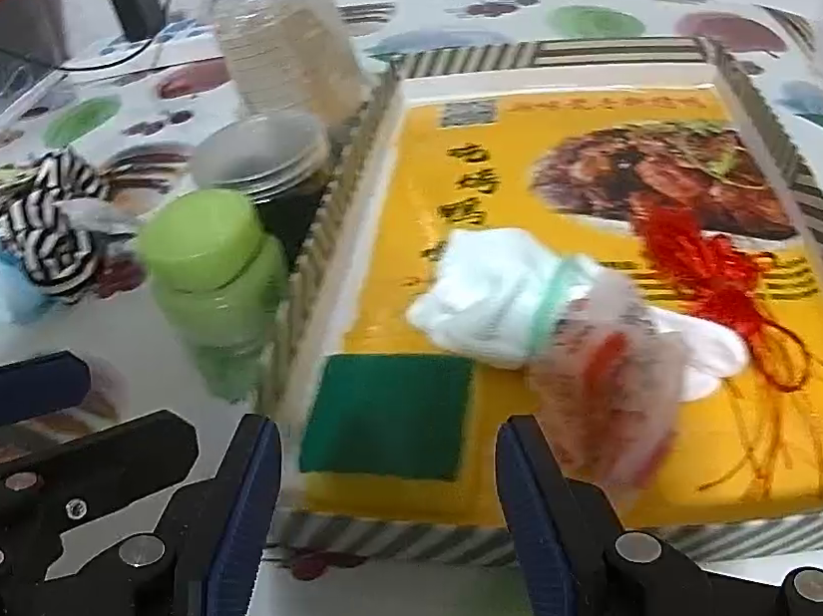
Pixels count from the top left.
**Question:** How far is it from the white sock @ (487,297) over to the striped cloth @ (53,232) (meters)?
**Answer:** 0.247 meters

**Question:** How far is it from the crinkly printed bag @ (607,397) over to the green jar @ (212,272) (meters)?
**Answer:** 0.154 meters

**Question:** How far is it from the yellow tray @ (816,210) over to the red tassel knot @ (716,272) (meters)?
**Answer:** 0.058 meters

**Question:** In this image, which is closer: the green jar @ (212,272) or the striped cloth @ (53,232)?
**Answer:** the green jar

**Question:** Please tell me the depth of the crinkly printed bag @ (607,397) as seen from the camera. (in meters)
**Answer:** 0.162 meters

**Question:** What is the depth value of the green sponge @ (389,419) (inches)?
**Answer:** 7.7 inches

